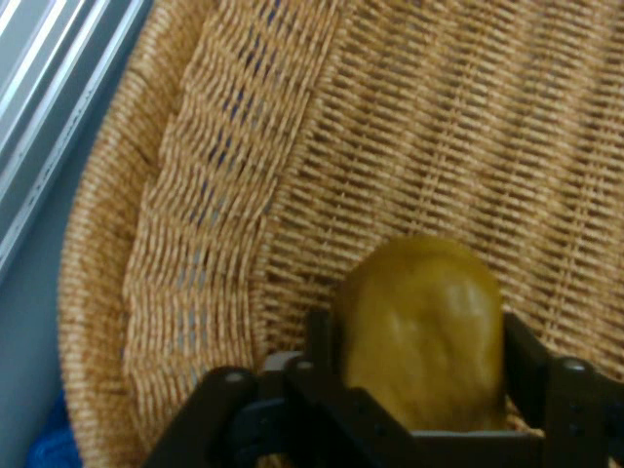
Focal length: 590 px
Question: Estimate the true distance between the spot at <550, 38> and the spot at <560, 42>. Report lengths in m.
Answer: 0.004 meters

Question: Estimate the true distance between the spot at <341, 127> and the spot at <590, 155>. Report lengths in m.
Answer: 0.096 meters

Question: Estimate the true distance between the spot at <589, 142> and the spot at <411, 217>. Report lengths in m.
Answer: 0.074 meters

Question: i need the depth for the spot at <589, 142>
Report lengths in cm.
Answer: 23.0 centimeters

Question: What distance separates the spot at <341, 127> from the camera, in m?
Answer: 0.236 meters

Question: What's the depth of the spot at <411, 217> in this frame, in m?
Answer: 0.227 meters

